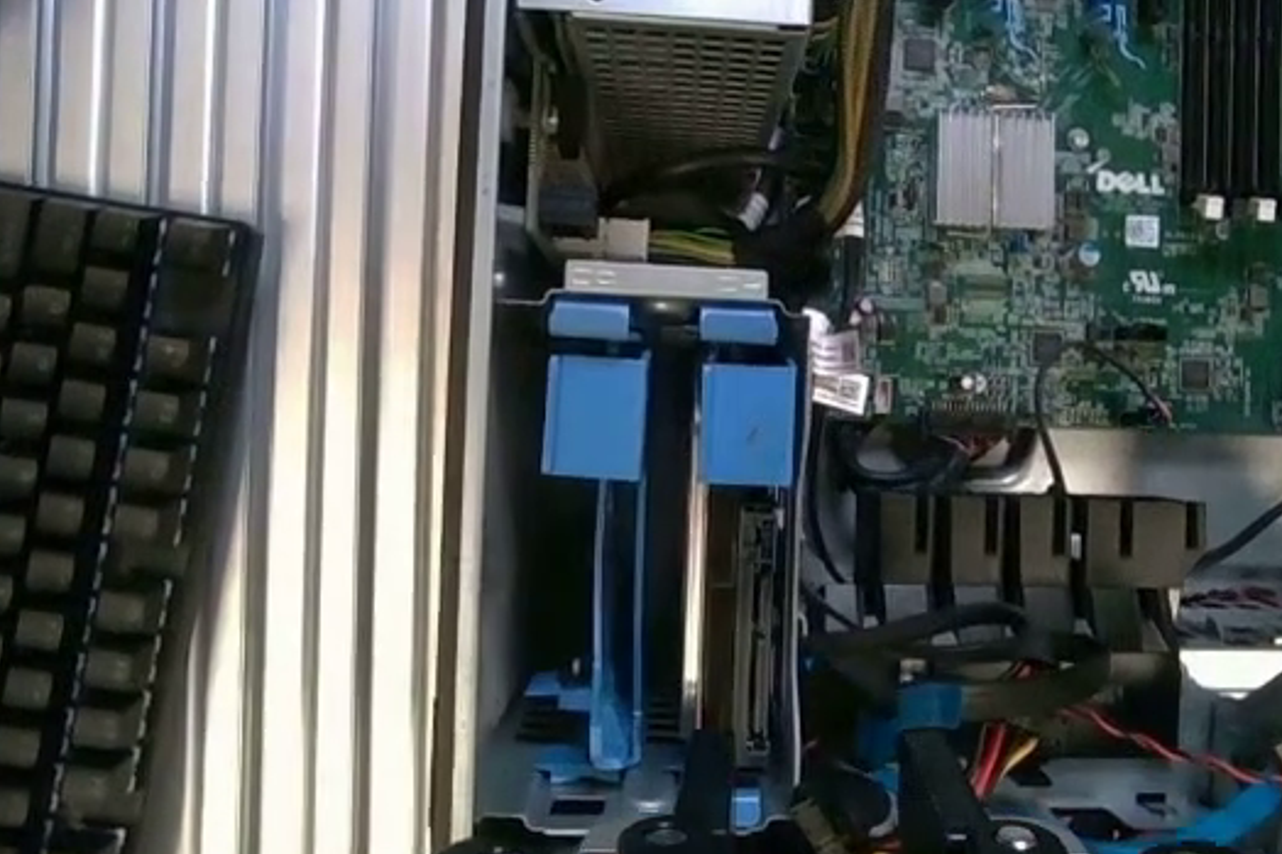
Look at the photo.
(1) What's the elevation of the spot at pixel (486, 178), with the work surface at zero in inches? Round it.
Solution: 7
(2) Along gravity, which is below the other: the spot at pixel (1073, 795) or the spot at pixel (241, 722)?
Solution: spot at pixel (241, 722)
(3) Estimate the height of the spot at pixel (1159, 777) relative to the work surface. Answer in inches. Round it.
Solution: 4
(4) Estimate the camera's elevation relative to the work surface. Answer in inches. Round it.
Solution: 14
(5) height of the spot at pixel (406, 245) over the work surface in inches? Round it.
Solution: 0
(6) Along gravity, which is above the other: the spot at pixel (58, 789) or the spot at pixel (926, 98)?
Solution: spot at pixel (58, 789)
